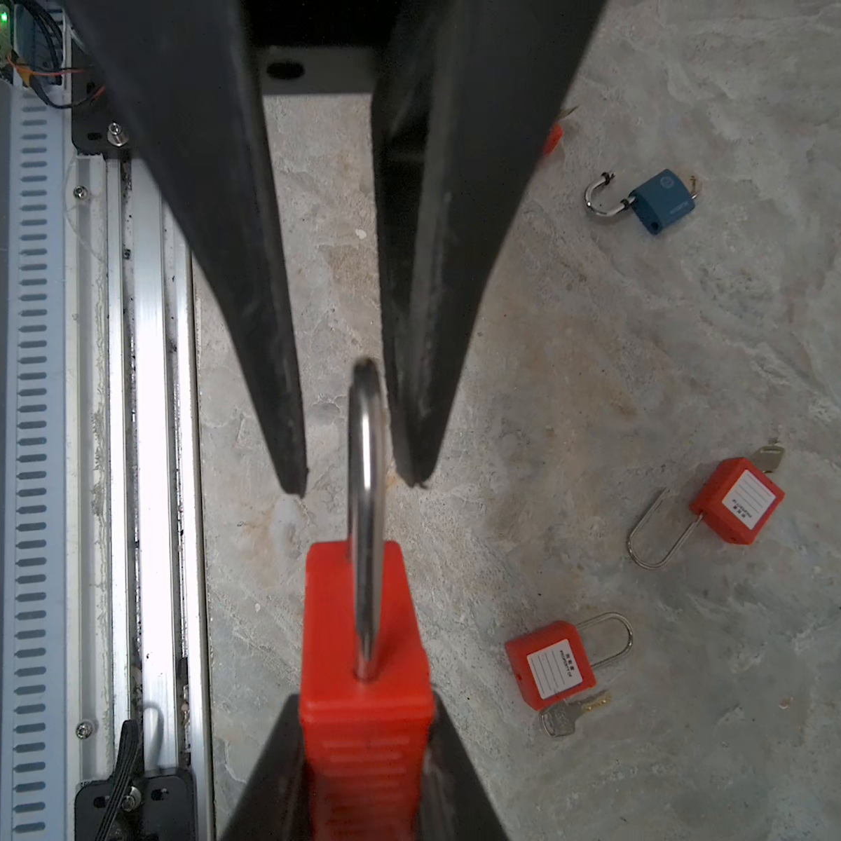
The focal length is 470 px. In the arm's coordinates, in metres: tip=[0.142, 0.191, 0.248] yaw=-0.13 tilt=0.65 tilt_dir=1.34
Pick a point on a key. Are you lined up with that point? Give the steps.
Key: pixel (569, 716)
Where the gripper would land, going straight down: (344, 724)
Error right in the image ≈ 0.174 m
Error up in the image ≈ -0.076 m
Image right, in the arm's axes = (cos(yaw), sin(yaw)) = (cos(-0.13), sin(-0.13)) = (0.992, -0.130)
Image up, in the arm's axes = (-sin(yaw), cos(yaw)) = (0.130, 0.992)
Move = error right · image right + error up · image up = 0.174 · (0.992, -0.130) + (-0.076) · (0.130, 0.992) = (0.163, -0.098) m
Target = tip + move = (0.142, 0.191) + (0.163, -0.098) = (0.305, 0.093) m
Length of the move = √(0.163² + (-0.098)²) = 0.190 m
Lined up (within 0.02 m)? 0.190 ≥ 0.02, so no
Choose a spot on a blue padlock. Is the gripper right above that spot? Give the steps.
Blue padlock: pixel (664, 201)
Where the gripper would land, going straight down: (344, 724)
Error right in the image ≈ 0.266 m
Error up in the image ≈ 0.280 m
Image right, in the arm's axes = (cos(yaw), sin(yaw)) = (cos(-0.13), sin(-0.13)) = (0.992, -0.130)
Image up, in the arm's axes = (-sin(yaw), cos(yaw)) = (0.130, 0.992)
Move = error right · image right + error up · image up = 0.266 · (0.992, -0.130) + 0.280 · (0.130, 0.992) = (0.300, 0.243) m
Target = tip + move = (0.142, 0.191) + (0.300, 0.243) = (0.442, 0.434) m
Length of the move = √(0.300² + 0.243²) = 0.386 m
Lined up (within 0.02 m)? 0.386 ≥ 0.02, so no
